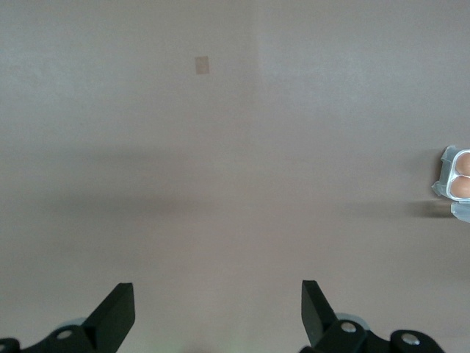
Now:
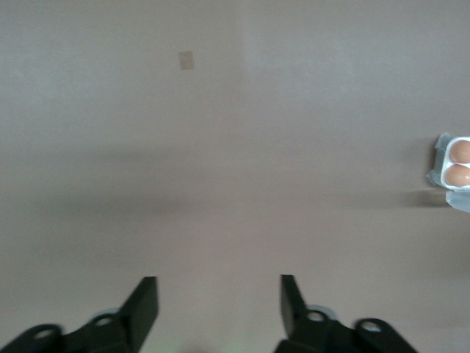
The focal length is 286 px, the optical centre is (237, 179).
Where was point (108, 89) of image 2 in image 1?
[124, 90]
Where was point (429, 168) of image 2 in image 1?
[435, 179]
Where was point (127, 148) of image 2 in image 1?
[140, 148]
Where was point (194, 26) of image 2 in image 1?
[211, 32]
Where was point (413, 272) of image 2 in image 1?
[416, 281]
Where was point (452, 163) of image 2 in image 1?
[457, 175]
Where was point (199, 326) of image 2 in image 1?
[202, 327]
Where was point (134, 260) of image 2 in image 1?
[141, 260]
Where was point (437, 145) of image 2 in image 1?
[443, 157]
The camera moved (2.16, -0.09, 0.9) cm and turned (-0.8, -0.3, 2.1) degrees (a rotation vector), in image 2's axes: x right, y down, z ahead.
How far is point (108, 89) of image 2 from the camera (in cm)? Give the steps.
Same point in image 1: (124, 90)
Lens distortion: small
Corrected for the turn = (124, 90) rotated by (0.8, 0.3, -2.1) degrees = (122, 90)
Shift in x = 122 - 108 = 14 px
Pixels from centre = 122 - 237 = -115 px
Depth = (focal length × move right - pixels from centre × move ahead) / shift = (286 × 2.16 - (-115) × 0.9) / 14 = (617.76 - (-103.5)) / 14 = 721.26 / 14 = 51.5 cm
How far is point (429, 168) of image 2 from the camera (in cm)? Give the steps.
Same point in image 1: (435, 179)
Lens distortion: small
Corrected for the turn = (435, 179) rotated by (0.8, 0.3, -2.1) degrees = (437, 168)
Shift in x = 437 - 429 = 8 px, too small to triangulate
Depth ≈ 56.2 cm
